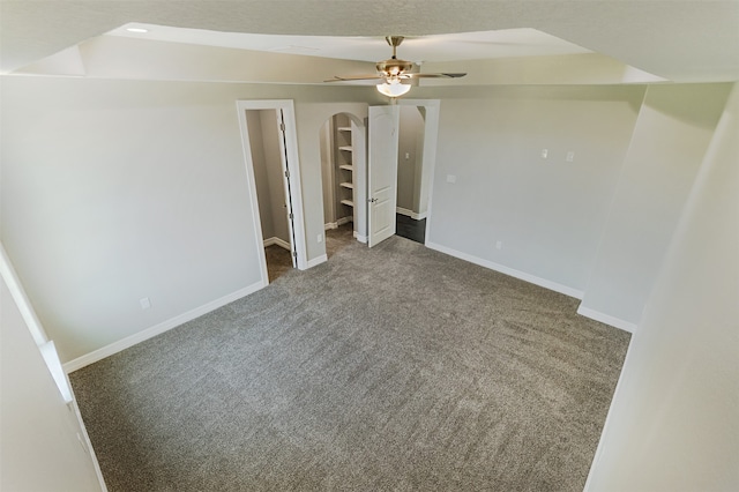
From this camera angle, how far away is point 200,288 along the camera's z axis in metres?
3.95

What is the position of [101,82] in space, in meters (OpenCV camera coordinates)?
(-2.23, -1.36, 2.80)

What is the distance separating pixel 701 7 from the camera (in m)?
0.46

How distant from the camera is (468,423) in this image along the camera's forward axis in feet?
8.86

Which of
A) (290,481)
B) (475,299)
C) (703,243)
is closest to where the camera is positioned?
(703,243)

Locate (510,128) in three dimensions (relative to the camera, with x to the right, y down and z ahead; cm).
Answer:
(181, -150, 430)

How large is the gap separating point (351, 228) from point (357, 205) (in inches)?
32.8

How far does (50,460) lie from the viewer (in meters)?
1.01

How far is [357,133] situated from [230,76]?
2462 mm

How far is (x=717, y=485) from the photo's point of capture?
508 millimetres

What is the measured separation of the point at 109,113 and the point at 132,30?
101 cm

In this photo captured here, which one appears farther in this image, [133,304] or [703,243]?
[133,304]

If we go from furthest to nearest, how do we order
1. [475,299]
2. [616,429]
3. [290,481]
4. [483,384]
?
[475,299] → [483,384] → [290,481] → [616,429]

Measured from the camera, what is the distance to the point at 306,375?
3.16 metres

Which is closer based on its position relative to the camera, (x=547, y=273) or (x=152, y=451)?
(x=152, y=451)

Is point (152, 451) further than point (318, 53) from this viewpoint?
No

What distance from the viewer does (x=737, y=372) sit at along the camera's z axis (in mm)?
555

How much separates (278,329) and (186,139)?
2.21 metres

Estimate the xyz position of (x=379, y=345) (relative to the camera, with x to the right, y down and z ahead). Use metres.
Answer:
(0.10, 1.05, 3.54)

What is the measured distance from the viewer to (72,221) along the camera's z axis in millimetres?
2934

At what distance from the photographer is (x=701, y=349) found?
77 centimetres

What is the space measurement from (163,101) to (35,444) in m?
3.12

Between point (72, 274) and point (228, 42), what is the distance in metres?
2.46
